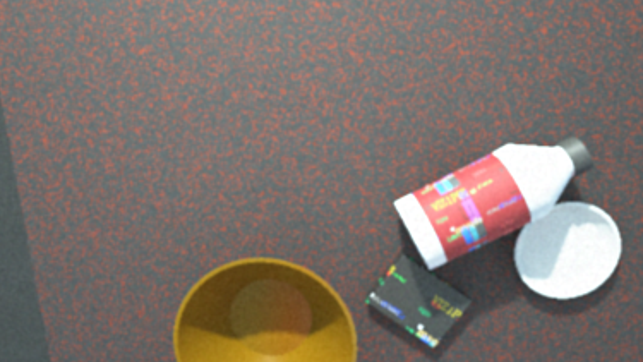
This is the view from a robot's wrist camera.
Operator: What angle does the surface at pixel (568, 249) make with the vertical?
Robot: 90°.
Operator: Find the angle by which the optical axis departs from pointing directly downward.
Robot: 9°.
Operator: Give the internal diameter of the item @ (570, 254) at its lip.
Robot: 80 millimeters.
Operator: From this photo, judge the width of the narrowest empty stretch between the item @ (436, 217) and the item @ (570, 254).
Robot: 8 millimeters.
